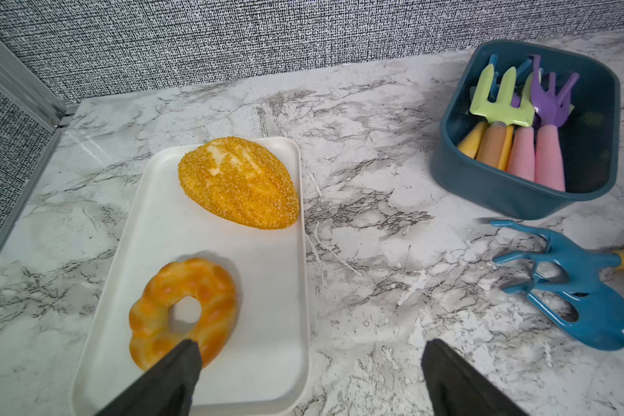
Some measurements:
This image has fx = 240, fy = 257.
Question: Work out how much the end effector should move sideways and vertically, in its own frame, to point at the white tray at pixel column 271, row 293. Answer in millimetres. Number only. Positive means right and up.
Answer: (-37, -93)

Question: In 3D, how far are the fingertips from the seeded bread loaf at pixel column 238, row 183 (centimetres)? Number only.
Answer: 20

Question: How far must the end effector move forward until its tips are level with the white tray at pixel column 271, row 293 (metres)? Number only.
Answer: 0.13

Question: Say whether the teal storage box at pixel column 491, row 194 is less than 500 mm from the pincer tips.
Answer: yes

